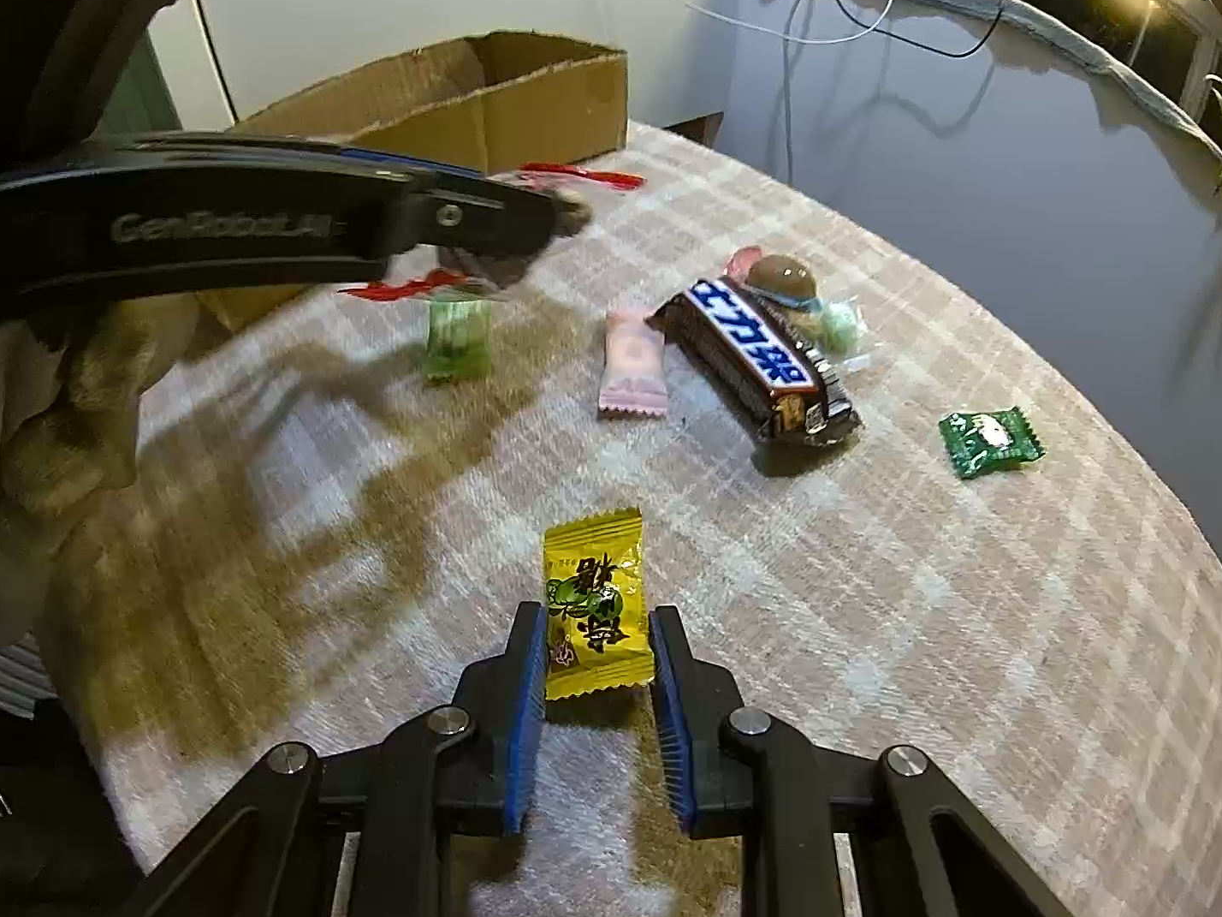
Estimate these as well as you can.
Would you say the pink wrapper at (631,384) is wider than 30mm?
No.
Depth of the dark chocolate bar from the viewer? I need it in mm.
150mm from the camera.
